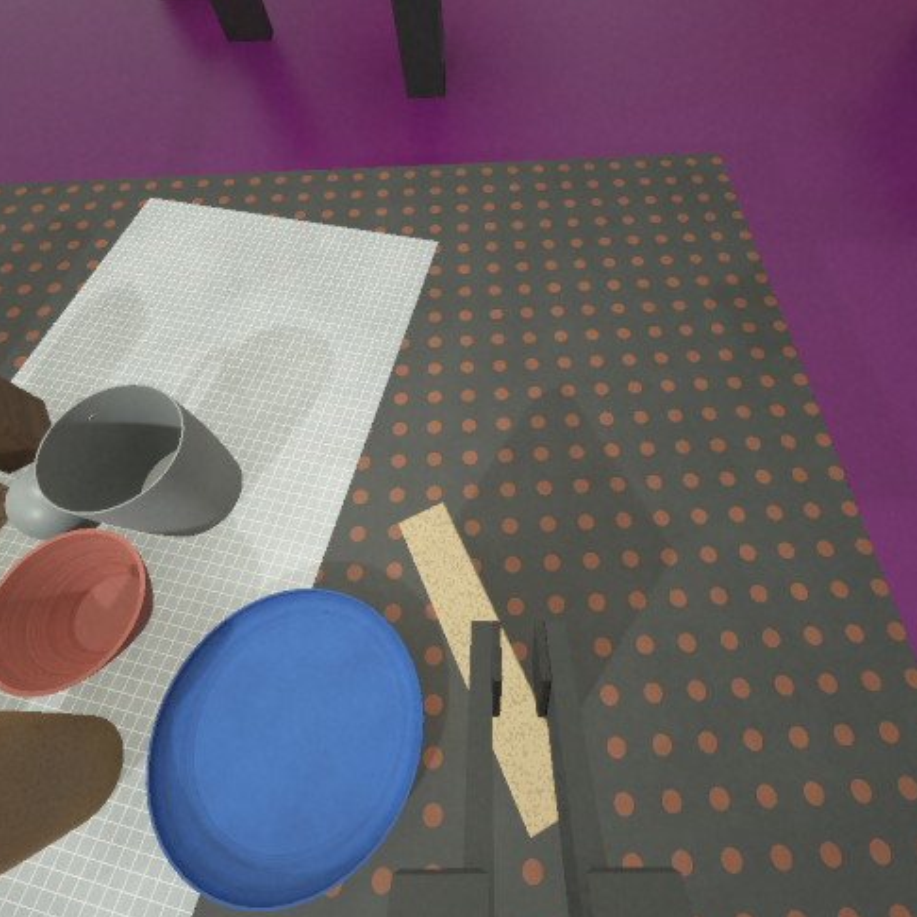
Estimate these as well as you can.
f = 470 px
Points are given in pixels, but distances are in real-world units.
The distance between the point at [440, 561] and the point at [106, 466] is 11.5 inches.
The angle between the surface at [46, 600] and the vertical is 29 degrees.
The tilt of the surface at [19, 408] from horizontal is 90 degrees.
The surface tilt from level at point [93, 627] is 0 degrees.
